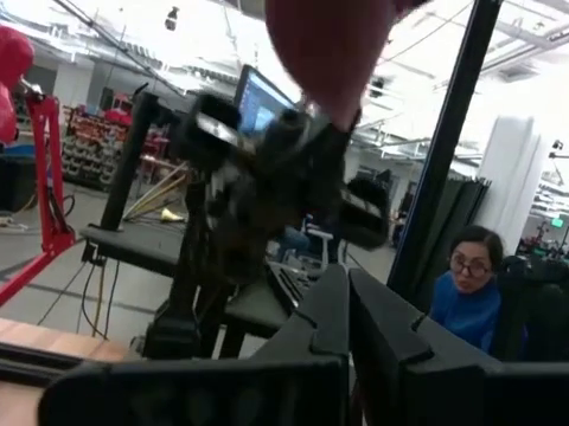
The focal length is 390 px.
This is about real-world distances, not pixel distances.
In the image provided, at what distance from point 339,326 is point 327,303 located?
0.033 ft

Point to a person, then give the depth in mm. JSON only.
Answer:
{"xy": [467, 297], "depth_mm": 1273}

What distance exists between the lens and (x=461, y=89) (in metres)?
0.611

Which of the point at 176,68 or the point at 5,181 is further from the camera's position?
the point at 176,68

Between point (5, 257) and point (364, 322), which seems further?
point (5, 257)

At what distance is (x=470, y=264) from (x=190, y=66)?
4540 millimetres

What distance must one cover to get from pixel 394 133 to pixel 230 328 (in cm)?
430.0

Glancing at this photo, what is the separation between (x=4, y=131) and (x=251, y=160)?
15.29 inches

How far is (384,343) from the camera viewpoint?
67 mm

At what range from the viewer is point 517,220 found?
397.3 cm

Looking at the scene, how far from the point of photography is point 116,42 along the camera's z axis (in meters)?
4.982

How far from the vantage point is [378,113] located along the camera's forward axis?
481.0 centimetres

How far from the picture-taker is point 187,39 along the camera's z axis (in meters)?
4.826

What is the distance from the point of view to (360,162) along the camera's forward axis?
196.29 inches

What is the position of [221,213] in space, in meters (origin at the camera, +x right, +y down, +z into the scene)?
(-0.053, 0.001, 0.335)

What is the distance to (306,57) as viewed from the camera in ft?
0.616

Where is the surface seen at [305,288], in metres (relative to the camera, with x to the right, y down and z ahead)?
(0.069, 0.242, 1.233)

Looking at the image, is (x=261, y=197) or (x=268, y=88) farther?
(x=268, y=88)
